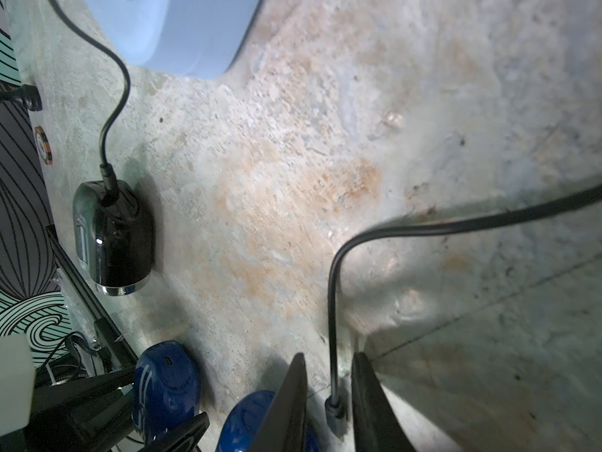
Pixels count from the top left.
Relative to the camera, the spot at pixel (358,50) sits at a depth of 6.7 centimeters.
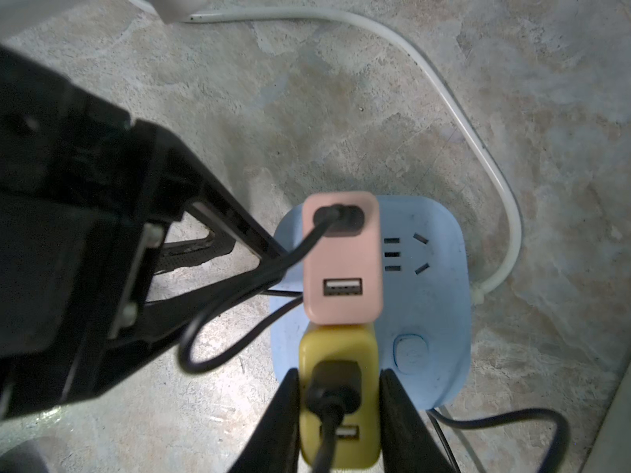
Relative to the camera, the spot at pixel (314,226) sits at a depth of 7.9 centimeters.
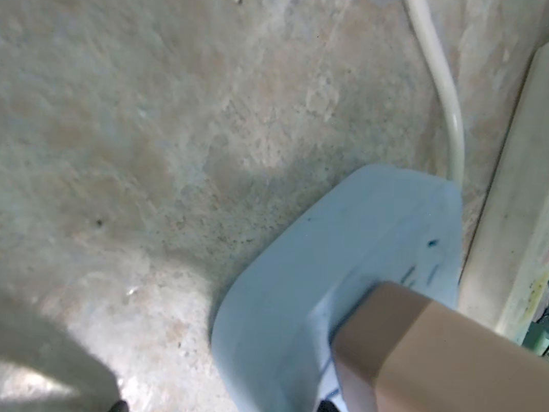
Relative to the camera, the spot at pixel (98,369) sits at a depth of 8.2 centimeters.
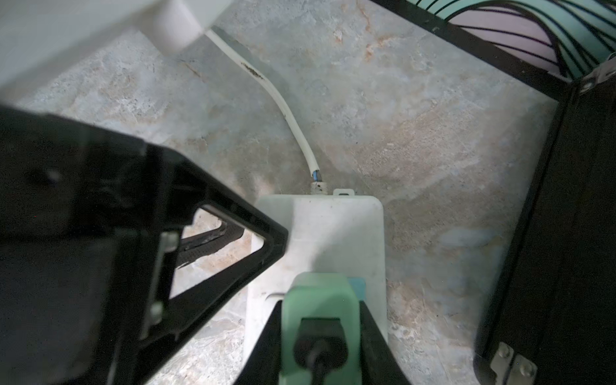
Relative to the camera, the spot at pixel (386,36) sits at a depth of 18.6 centimeters.
